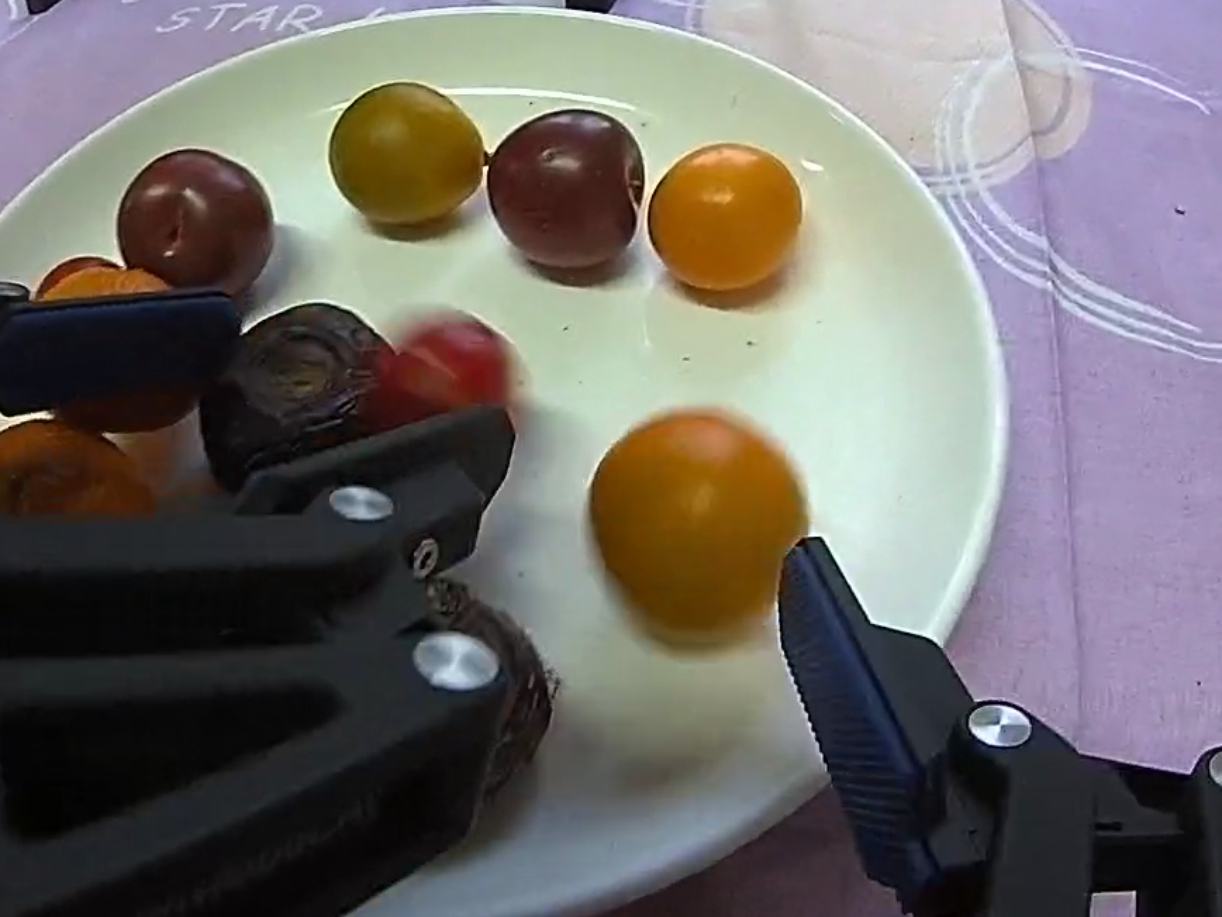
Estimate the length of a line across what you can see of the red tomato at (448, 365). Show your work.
Physical size ≈ 2.5 cm
Opposite edges: (374, 381), (510, 353)
Apparent size = √((510 − 374)² + (381 − 353)²) = 139 px
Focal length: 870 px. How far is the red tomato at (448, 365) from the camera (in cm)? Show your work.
Depth = focal length × physical size / apparent size = 870 × 2.5 / 139 = 15.6 cm
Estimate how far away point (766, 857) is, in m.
0.126
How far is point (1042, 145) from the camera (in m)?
0.243
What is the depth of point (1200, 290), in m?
0.197
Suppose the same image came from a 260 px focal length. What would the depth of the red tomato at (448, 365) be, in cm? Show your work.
Depth = focal length × physical size / apparent size = 260 × 2.5 / 139 = 4.7 cm
